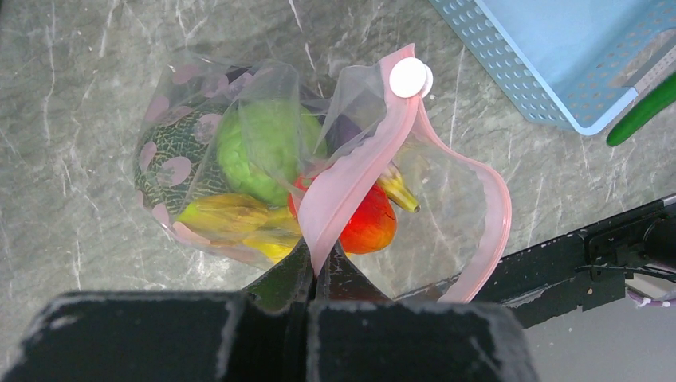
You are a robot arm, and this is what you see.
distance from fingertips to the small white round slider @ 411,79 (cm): 7.3
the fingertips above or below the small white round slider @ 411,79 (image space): below
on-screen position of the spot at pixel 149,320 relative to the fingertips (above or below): below
